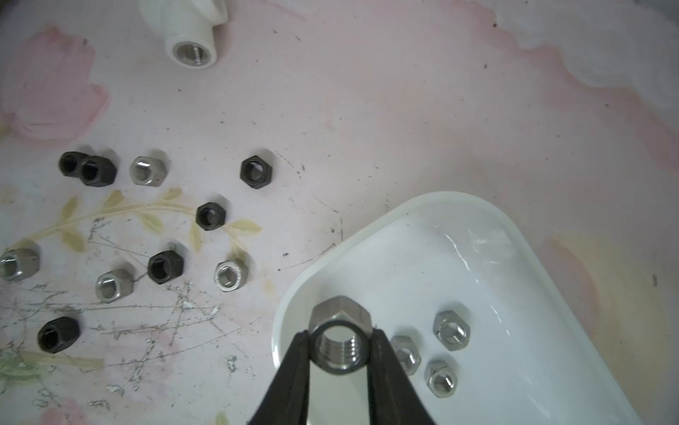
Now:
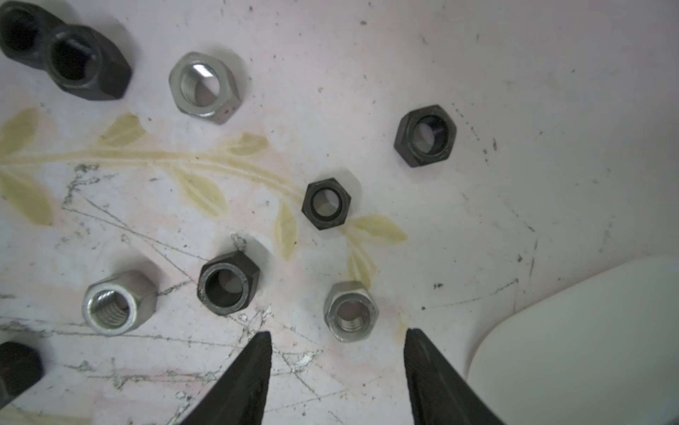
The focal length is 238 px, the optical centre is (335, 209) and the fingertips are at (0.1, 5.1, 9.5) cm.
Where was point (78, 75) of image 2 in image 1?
[92, 177]
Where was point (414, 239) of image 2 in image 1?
[266, 229]
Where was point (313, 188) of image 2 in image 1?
[200, 209]
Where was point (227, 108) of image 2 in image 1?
[157, 178]
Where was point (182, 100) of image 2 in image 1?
[135, 179]
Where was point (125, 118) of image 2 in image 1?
[114, 192]
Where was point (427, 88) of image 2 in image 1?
[260, 146]
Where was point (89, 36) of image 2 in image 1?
[95, 159]
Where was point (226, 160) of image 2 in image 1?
[162, 203]
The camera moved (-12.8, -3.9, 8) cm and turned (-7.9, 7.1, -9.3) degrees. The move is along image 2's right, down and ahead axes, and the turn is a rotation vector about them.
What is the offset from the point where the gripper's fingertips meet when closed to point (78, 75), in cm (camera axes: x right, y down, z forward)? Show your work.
Match in image 1: (92, 177)
Lens distortion: small
Corrected for the turn = (92, 177) rotated by (7.9, -7.1, 9.3) degrees = (23, 85)
Disparity in x = 23 - 78 = -55 px
Pixels from centre = 23 - 335 = -312 px
Depth = (focal length × move right - pixels from centre × move ahead) / disparity = (238 × (-12.8) - (-312) × 8) / (-55) = (-3046.4 - (-2496)) / (-55) = -550.4 / (-55) = 10.0 cm
Right of the camera ≈ -10.9 cm
Down from the camera ≈ -5.3 cm
Offset = (right, down, depth) - fingertips = (-10.9, -5.3, 10.0) - (0.1, 5.1, 9.5) = (-11.0, -10.4, 0.5) cm
Between the fingers? no
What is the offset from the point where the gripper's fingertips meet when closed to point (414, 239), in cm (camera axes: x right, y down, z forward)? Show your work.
Match in image 1: (266, 229)
Lens distortion: small
Corrected for the turn = (266, 229) rotated by (7.9, -7.1, 9.3) degrees = (233, 182)
Disparity in x = 233 - 414 = -181 px
Pixels from centre = 233 - 335 = -102 px
Depth = (focal length × move right - pixels from centre × move ahead) / disparity = (238 × (-12.8) - (-102) × 8) / (-181) = (-3046.4 - (-816)) / (-181) = -2230.4 / (-181) = 12.3 cm
Right of the camera ≈ 4.1 cm
Down from the camera ≈ 1.4 cm
Offset = (right, down, depth) - fingertips = (4.1, 1.4, 12.3) - (0.1, 5.1, 9.5) = (4.0, -3.7, 2.8) cm
Between the fingers? no
